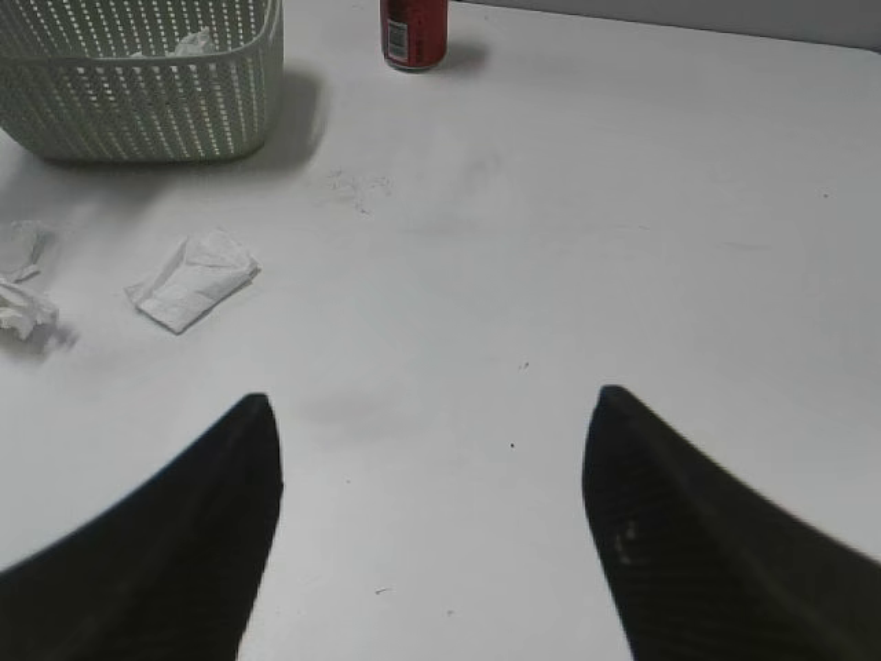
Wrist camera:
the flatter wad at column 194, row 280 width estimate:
1.6 inches
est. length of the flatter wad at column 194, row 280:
2.7 inches
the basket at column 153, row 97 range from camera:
16.8 inches
